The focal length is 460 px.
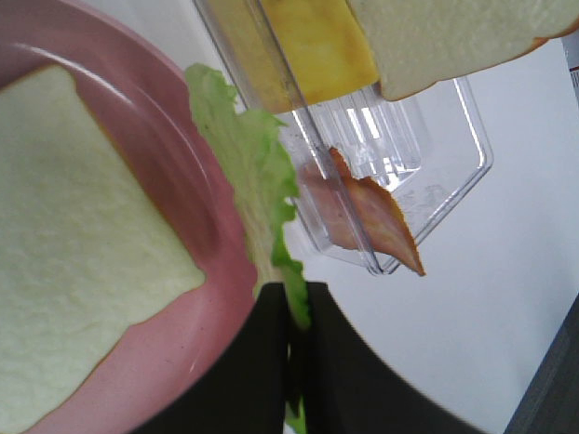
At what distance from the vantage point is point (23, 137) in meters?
0.164

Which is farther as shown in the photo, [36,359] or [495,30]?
[495,30]

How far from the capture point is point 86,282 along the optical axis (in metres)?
0.175

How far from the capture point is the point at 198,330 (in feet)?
0.727

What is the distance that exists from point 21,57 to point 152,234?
83mm

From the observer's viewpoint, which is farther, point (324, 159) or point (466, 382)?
point (466, 382)

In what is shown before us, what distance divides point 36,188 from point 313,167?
123mm

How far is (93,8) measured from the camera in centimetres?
17.6

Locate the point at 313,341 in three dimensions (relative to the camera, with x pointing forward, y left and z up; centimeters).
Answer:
(9.1, -0.5, -2.4)

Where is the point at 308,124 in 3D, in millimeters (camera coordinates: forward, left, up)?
(212, -9, 43)

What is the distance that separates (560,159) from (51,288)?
0.492 meters

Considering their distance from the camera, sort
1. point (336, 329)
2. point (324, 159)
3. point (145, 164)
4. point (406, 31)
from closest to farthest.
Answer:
point (336, 329)
point (145, 164)
point (324, 159)
point (406, 31)

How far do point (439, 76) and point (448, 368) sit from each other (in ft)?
0.725

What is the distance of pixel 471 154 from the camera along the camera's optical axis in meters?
0.313

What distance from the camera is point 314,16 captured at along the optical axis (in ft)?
0.596

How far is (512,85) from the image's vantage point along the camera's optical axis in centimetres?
42.7

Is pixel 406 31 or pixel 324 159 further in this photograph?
pixel 406 31

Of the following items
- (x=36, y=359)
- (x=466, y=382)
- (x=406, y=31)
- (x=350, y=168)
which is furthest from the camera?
(x=466, y=382)

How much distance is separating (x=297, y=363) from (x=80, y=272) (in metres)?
0.104

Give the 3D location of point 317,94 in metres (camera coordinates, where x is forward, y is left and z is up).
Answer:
(0.201, -0.013, 0.054)

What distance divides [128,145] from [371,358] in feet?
0.488

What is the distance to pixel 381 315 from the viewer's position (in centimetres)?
31.3

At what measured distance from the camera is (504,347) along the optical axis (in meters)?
0.410
